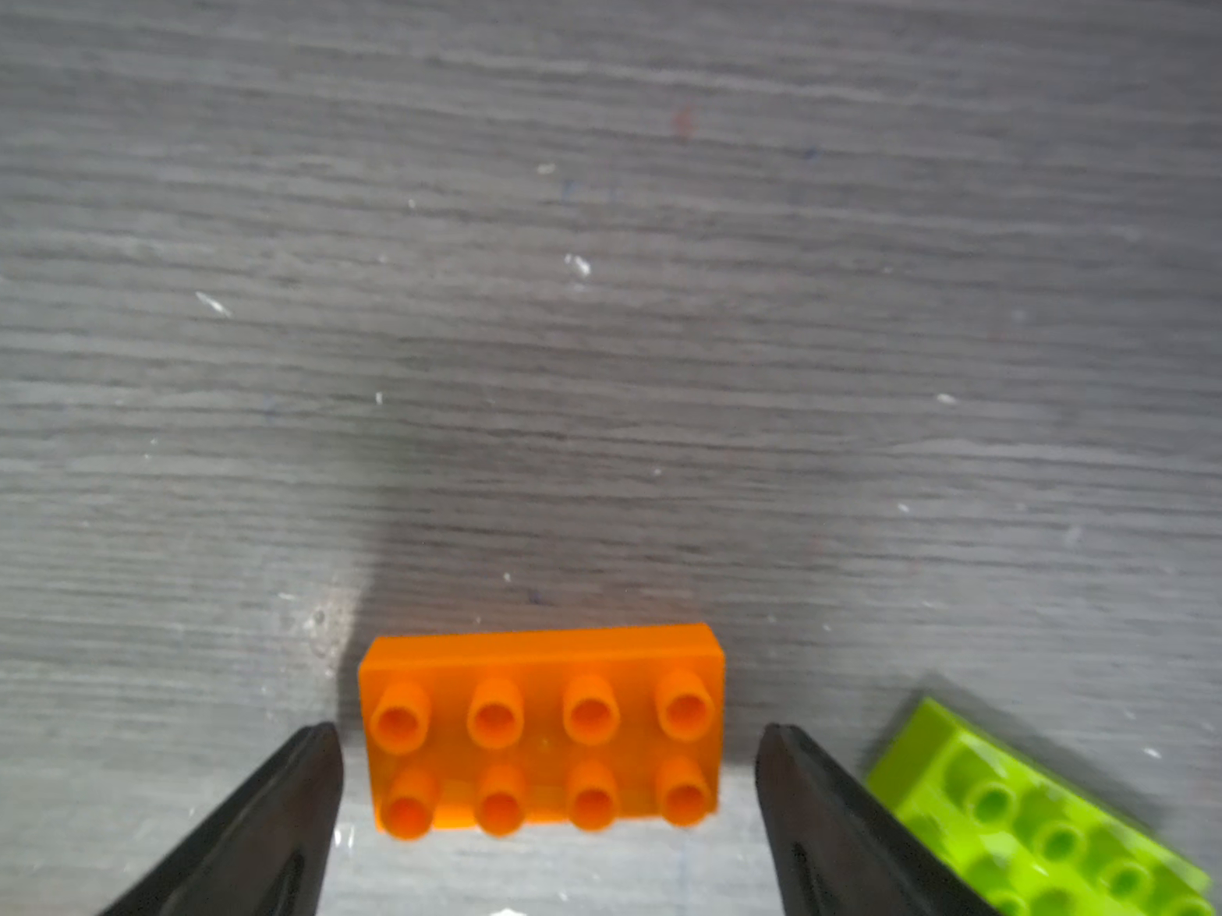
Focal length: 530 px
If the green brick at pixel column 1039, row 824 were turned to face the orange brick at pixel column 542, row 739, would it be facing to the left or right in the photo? Left.
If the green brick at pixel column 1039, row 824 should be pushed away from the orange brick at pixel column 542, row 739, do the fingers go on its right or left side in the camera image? Left.
